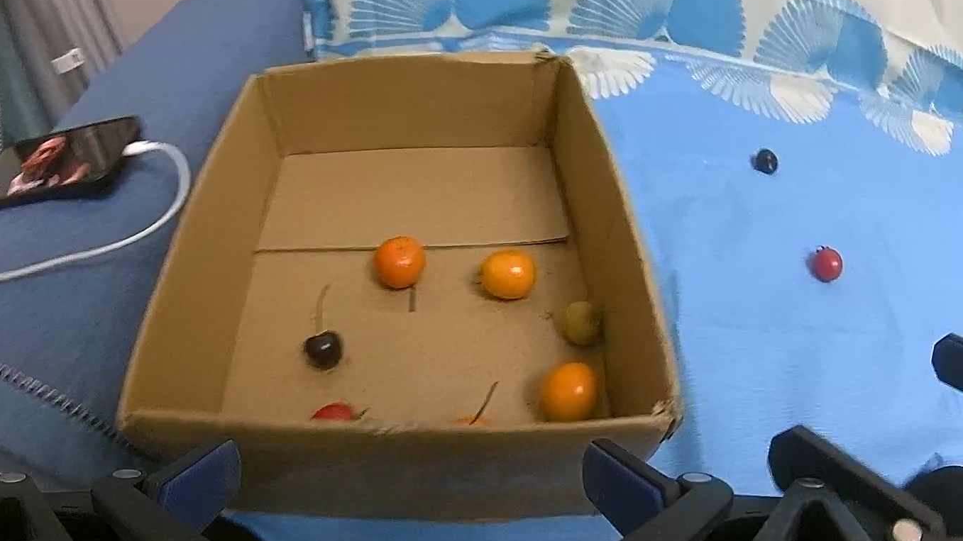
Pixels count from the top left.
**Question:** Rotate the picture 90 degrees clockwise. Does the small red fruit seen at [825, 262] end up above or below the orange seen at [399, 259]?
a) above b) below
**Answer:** b

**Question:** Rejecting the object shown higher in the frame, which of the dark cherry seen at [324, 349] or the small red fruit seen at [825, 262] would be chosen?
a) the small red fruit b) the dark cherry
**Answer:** b

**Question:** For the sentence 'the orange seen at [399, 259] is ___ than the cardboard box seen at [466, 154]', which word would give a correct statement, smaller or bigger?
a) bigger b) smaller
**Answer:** b

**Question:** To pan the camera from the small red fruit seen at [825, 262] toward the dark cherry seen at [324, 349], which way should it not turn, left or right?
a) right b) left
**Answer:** a

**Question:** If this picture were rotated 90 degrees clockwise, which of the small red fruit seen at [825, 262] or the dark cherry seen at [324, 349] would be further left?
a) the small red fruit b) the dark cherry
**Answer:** b

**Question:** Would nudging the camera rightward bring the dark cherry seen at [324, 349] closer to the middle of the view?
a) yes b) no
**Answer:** b

